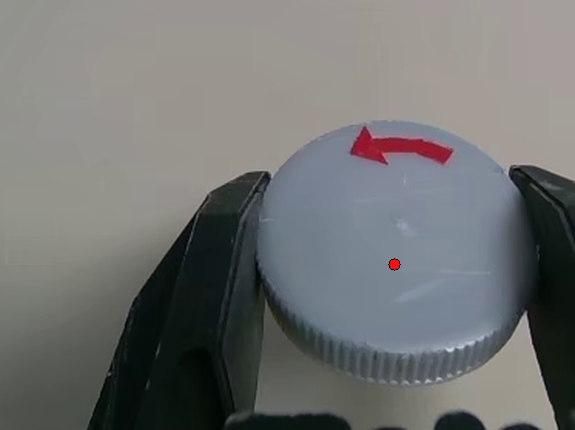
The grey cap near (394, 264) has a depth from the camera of 102 millimeters.
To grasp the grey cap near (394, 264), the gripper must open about 48 millimeters.
